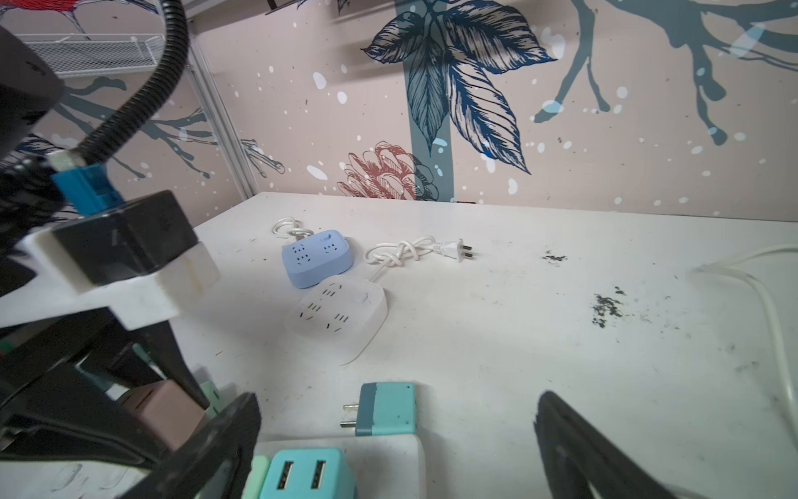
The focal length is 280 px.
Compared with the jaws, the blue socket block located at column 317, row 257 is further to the left in the image.
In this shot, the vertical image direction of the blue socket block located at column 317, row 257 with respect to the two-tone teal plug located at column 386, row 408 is up.
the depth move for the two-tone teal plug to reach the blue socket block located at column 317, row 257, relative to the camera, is farther
